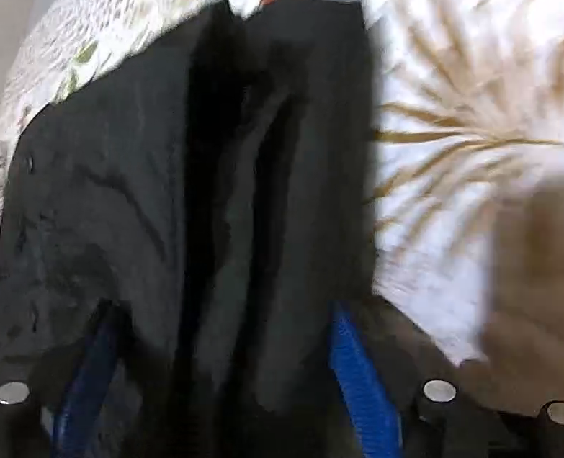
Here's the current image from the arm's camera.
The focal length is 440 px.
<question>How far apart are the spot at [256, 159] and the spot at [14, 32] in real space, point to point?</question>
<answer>I get 1700 millimeters.</answer>
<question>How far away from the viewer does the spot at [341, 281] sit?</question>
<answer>Estimated at 122 millimeters.</answer>
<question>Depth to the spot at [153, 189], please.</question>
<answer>Approximately 120 millimeters.</answer>
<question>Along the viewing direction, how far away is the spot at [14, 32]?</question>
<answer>Around 1312 millimeters.</answer>
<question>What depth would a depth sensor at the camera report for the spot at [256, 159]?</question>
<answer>It's 121 millimeters away.</answer>
